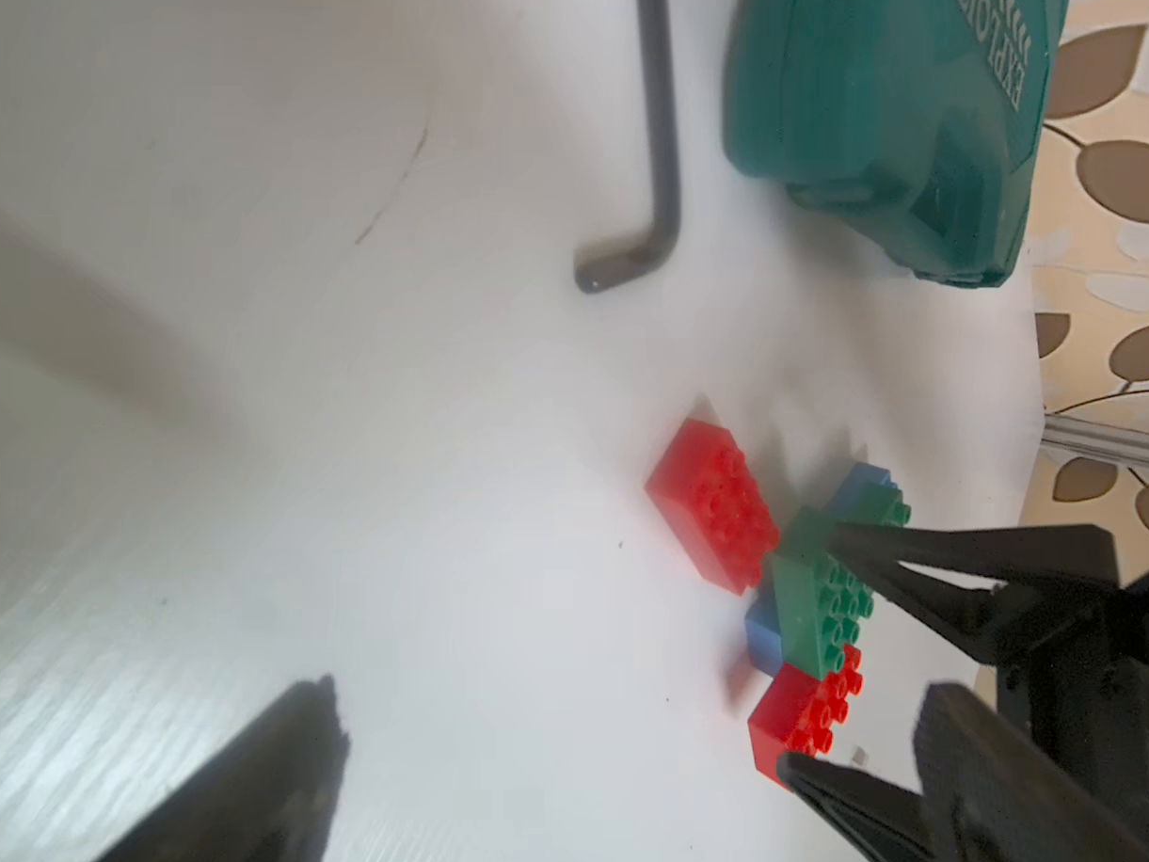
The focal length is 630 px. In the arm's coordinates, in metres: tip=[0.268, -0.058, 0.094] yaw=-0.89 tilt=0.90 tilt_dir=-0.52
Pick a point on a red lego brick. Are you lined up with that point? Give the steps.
Red lego brick: pixel (705, 491)
Spot straight below the gripper: (359, 542)
Error right in the picture ≈ 0.110 m
Error up in the picture ≈ -0.016 m (measured parallel to the ground, though from here the point appears above the landing spot)
Picture right, in the arm's axes = (cos(yaw), sin(yaw)) = (cos(-0.89), sin(-0.89)) = (0.629, -0.777)
Picture up, in the arm's axes = (-sin(yaw), cos(yaw)) = (0.777, 0.629)
Move = error right · picture right + error up · picture up = 0.110 · (0.629, -0.777) + (-0.016) · (0.777, 0.629) = (0.057, -0.096) m
Target = tip + move = (0.268, -0.058) + (0.057, -0.096) = (0.325, -0.154) m
Length of the move = √(0.057² + (-0.096)²) = 0.112 m
Lined up (within 0.02 m)? 0.112 ≥ 0.02, so no
